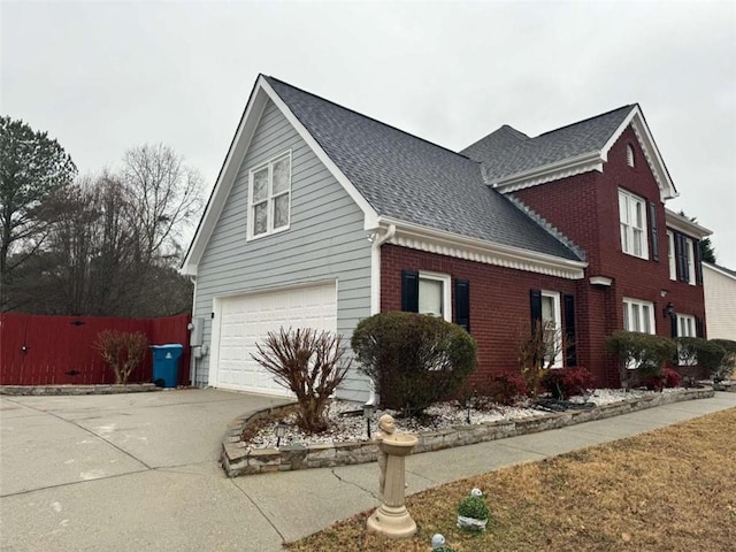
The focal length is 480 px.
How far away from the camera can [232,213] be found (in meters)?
12.0

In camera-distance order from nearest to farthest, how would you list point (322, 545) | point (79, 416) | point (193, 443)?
1. point (322, 545)
2. point (193, 443)
3. point (79, 416)

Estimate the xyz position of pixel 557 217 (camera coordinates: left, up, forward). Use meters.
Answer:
(-4.91, 1.51, 12.47)

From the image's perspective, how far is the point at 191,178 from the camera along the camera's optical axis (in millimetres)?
26875

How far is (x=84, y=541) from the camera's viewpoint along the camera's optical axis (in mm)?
3109

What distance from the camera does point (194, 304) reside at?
13000 millimetres

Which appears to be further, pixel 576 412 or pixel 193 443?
pixel 576 412

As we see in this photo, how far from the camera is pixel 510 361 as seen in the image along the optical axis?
31.5 ft

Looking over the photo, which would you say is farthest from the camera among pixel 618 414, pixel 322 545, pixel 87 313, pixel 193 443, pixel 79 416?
pixel 87 313

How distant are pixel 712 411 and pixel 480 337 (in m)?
4.60

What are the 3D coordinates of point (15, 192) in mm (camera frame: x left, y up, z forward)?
(16038, 3794, 21859)

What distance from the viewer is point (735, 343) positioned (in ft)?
51.8

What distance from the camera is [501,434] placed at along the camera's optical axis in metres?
6.52

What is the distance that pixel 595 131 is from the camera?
42.7 feet

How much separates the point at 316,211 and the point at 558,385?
5652 mm

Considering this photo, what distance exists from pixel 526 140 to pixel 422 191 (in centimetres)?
739

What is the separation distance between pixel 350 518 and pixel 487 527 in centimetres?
102

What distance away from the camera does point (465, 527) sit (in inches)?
136

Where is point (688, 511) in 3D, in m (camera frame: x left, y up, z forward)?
(-2.69, -1.98, 4.04)

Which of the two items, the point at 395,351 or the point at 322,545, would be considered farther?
the point at 395,351

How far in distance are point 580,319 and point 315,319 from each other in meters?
6.44

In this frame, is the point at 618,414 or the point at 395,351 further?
the point at 618,414

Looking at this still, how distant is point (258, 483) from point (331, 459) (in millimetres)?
904
